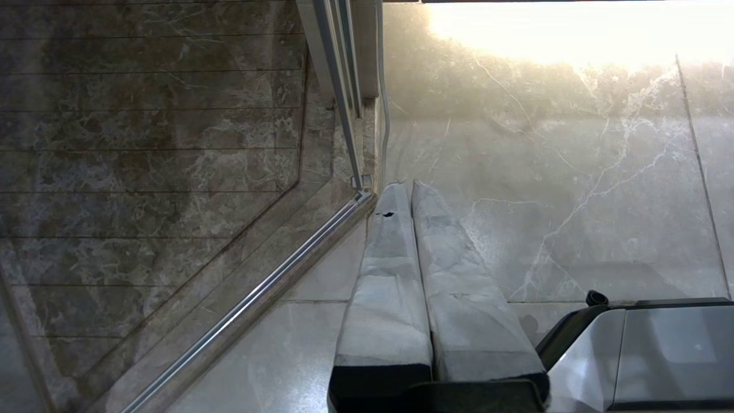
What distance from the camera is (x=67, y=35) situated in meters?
0.770

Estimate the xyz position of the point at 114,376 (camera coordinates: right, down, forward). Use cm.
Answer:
(-37.7, 25.5, 59.3)

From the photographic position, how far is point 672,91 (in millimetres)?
714

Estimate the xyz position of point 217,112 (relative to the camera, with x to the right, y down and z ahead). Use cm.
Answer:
(-26.4, -16.6, 70.8)

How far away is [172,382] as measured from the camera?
1.876 ft

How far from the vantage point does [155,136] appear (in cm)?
69.9

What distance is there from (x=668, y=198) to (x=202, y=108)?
0.818m

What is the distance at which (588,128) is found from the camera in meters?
0.700

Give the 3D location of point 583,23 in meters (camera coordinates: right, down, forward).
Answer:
(0.412, -0.350, 0.758)

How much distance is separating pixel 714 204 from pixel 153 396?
3.056 feet

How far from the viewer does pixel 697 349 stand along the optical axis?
0.380 metres

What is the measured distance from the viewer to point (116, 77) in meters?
0.738

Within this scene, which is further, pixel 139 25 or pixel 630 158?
pixel 139 25

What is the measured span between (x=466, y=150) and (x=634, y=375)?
16.59 inches

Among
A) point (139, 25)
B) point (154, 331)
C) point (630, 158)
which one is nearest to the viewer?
point (154, 331)

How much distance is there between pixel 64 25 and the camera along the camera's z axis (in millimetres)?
777

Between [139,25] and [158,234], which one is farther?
[139,25]

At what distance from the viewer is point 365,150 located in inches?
24.89

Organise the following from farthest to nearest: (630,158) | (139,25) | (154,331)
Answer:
(139,25) → (630,158) → (154,331)

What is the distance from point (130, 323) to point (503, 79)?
75.0cm

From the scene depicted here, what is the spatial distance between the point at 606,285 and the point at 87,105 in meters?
0.933

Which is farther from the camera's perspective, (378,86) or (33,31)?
(33,31)

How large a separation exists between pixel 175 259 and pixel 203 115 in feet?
0.840
